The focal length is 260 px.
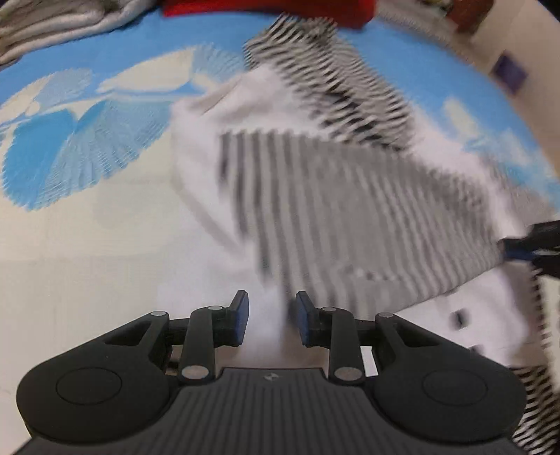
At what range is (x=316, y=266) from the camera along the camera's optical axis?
199mm

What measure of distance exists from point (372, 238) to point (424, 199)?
0.104 m

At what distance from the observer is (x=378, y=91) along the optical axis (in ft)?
1.149

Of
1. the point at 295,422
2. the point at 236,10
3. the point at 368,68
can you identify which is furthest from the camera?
the point at 236,10

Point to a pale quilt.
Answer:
[52,25]

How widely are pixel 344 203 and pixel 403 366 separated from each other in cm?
19.2

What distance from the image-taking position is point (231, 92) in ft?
0.860

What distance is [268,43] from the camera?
1.192ft

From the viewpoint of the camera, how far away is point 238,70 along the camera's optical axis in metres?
0.329

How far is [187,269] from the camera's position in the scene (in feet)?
0.609

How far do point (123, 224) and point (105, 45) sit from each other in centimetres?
45.1

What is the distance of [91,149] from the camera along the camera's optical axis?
0.717 feet

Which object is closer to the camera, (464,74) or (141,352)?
(141,352)

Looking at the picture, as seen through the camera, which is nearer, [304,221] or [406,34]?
[304,221]

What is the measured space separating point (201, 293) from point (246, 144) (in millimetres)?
148

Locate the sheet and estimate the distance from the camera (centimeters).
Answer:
(87, 217), 18.7 centimeters

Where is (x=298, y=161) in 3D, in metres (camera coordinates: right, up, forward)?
(0.022, 0.071, 0.247)

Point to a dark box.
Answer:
(507, 68)

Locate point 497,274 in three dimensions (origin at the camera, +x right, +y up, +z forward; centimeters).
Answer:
(27.4, -5.0, 23.2)

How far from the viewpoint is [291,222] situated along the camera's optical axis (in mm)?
215
